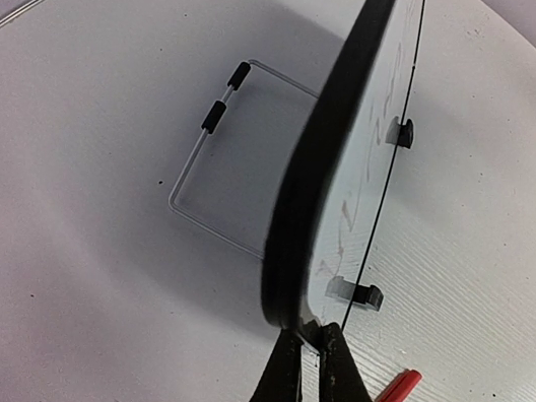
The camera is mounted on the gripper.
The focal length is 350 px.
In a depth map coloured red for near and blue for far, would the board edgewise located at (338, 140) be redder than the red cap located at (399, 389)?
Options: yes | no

yes

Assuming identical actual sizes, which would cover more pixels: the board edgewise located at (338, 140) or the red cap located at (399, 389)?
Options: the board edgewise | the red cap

the board edgewise

